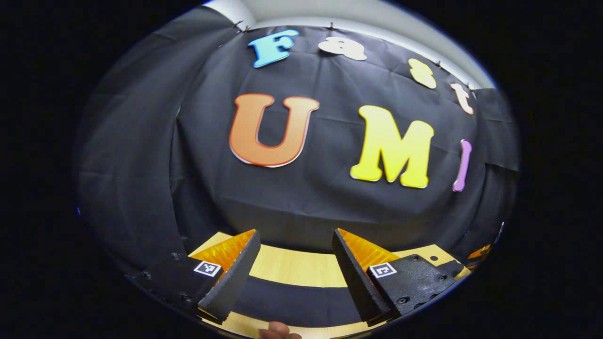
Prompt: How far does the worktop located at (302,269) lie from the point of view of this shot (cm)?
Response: The camera is 40.2 cm from the worktop located at (302,269).

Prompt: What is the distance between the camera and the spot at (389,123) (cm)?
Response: That's 44.8 cm.

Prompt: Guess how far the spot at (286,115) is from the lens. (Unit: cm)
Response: 46.6 cm from the camera.

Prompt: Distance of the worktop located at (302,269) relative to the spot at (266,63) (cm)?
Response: It comes to 88.6 cm.

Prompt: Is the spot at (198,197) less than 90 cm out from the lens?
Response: Yes.

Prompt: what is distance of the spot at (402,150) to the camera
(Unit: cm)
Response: Close to 45.6 cm.

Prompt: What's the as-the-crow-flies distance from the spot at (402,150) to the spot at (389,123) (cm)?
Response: approx 12.2 cm

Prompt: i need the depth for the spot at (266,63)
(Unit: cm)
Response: Close to 45.4 cm.

